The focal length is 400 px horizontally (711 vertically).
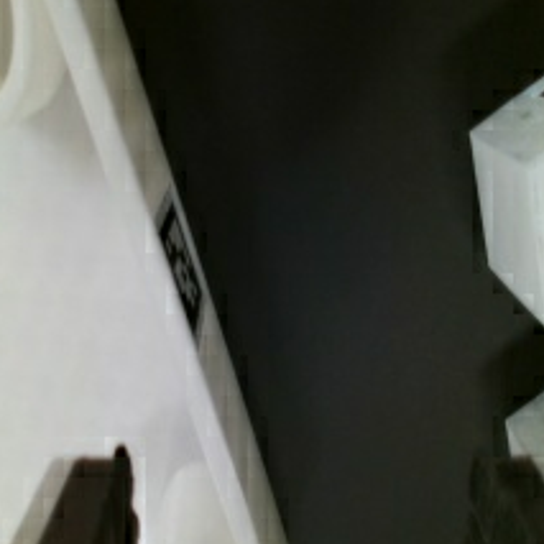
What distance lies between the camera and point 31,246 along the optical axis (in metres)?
0.128

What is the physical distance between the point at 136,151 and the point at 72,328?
51mm

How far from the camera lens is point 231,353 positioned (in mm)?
145

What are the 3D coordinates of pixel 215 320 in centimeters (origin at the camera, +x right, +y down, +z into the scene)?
(-2.0, 0.9, 14.0)

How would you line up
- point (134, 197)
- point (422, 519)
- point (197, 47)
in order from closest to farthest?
point (134, 197) → point (197, 47) → point (422, 519)

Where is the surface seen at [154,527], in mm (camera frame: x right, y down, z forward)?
(-44, 54, 152)

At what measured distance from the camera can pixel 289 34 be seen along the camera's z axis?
126 millimetres

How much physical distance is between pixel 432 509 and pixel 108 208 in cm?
13.9

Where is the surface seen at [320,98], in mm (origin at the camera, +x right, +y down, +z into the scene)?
(16, -32, 130)

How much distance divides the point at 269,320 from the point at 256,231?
0.063 feet

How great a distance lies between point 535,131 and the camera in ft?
0.380

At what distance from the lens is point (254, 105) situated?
12.9cm

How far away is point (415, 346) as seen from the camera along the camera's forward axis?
15.0 centimetres

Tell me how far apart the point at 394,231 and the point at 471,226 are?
0.028 m

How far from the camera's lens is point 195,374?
0.112 metres

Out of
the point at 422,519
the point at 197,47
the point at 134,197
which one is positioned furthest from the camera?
the point at 422,519

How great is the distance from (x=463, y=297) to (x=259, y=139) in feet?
0.268

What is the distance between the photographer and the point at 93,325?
135 mm

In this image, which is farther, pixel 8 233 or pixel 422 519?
pixel 422 519

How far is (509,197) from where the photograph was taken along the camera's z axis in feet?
0.394

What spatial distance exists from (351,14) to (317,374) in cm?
7.1

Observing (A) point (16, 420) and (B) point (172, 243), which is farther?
(A) point (16, 420)

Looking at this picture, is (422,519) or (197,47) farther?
(422,519)
